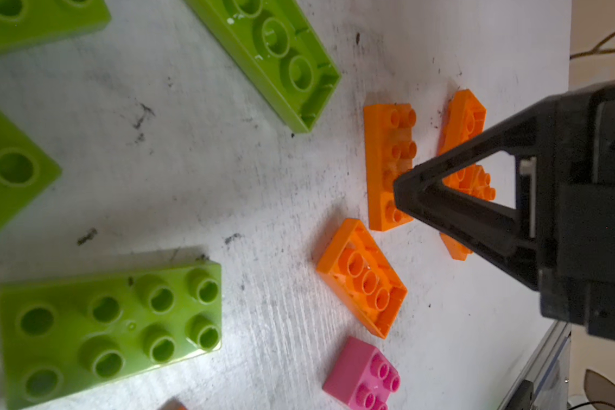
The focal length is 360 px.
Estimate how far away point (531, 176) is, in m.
0.15
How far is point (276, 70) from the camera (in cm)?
14.2
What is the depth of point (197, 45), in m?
0.13
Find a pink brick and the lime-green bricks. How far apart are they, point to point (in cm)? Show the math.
Pink brick: pixel (362, 382), depth ≈ 18.6 cm
Lime-green bricks: pixel (108, 330), depth ≈ 11.0 cm
Gap in the image plane ≈ 9.6 cm
Depth gap = 18.6 − 11.0 = 7.6 cm
Total distance = √(gap in the image plane² + depth gap²) = √(9.6² + 7.6²) = 12.2 cm
